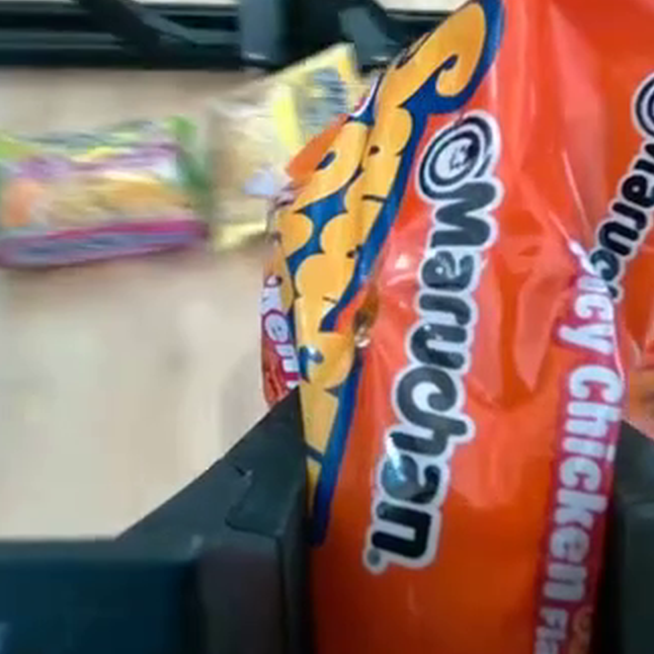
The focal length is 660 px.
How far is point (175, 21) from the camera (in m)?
0.537
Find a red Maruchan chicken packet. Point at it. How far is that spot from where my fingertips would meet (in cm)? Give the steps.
Where the fingertips would meet: at (403, 409), depth ~ 10.9 cm
Red Maruchan chicken packet: at (499, 320), depth ~ 7.1 cm
Forward = object depth - fingertip depth = 7.1 - 10.9 = -3.8 cm
Right of the fingertips ~ 0.7 cm
Down from the fingertips ~ -1.6 cm
Total distance = sqrt(forward**2 + right**2 + down**2) = sqrt((-3.8)**2 + 0.7**2 + (-1.6)**2) = 4.2 cm
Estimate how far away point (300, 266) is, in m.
0.098
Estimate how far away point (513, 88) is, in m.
0.077
